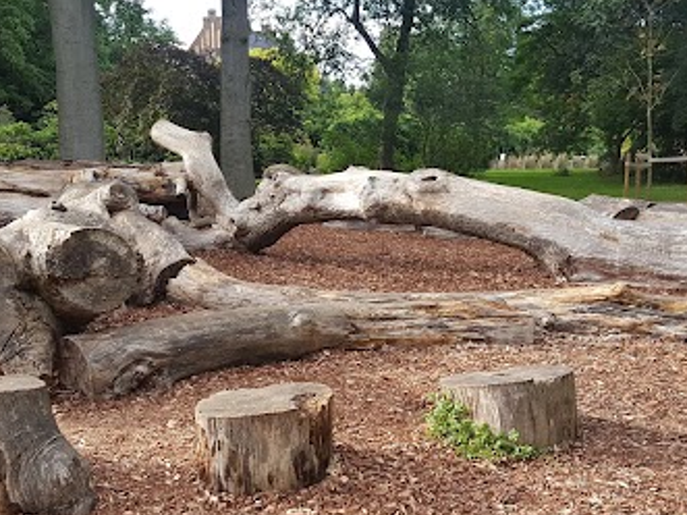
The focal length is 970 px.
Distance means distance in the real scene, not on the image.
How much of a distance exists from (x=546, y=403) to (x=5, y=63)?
30.9 meters

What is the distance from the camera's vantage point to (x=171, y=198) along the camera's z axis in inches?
423

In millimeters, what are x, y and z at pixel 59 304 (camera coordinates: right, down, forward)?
(-1518, 250, 5196)

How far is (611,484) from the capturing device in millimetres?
3775

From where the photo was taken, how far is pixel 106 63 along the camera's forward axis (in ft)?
107

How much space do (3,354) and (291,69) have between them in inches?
736

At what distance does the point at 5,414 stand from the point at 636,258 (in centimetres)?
527

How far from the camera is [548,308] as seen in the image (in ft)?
21.0

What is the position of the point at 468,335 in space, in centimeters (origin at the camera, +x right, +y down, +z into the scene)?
(81, 50, 627)

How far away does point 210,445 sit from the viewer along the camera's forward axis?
371 centimetres

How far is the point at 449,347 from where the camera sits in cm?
620

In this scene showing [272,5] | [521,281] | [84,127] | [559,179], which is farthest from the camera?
[559,179]

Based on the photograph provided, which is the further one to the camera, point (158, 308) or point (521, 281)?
point (521, 281)

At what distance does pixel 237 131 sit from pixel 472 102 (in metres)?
10.4

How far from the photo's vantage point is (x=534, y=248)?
319 inches

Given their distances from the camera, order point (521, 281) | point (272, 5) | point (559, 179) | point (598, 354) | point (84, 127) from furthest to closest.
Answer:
point (559, 179), point (272, 5), point (84, 127), point (521, 281), point (598, 354)

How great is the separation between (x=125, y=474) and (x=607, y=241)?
4.88 metres

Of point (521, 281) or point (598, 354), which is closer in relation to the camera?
point (598, 354)

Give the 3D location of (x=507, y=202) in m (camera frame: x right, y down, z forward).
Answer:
(1.42, -0.48, 8.40)

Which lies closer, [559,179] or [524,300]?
[524,300]

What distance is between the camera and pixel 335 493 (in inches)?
146

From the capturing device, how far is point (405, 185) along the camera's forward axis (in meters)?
8.77

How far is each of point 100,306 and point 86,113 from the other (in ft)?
27.1
